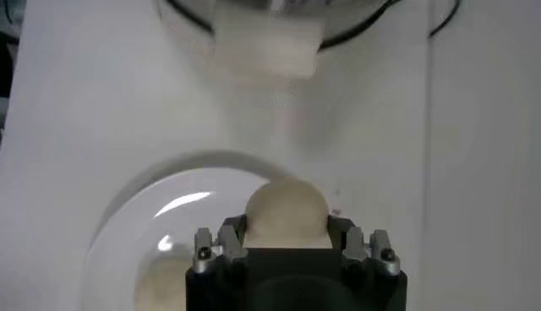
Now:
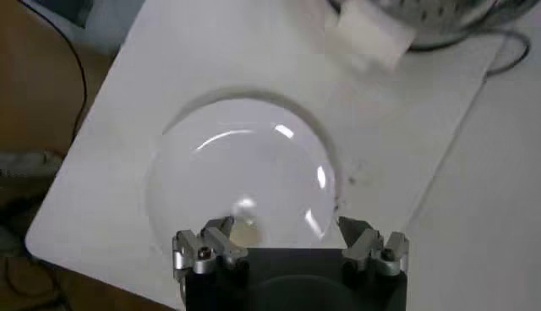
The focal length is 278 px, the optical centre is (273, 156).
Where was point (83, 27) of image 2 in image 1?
out of view
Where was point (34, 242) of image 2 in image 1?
out of view
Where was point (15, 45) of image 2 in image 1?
out of view
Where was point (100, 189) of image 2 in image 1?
out of view
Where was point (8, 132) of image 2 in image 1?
out of view
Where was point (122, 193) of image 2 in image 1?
out of view
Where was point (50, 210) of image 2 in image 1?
out of view
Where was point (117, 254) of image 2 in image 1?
out of view
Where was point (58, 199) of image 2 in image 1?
out of view
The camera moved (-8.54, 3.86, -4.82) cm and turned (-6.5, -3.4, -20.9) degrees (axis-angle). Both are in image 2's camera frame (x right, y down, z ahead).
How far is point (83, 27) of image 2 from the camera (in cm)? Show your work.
In image 1: out of view, so can't triangulate
Depth by eye ≈ 86.6 cm
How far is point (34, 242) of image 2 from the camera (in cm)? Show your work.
In image 1: out of view, so can't triangulate
Depth by eye ≈ 43.2 cm
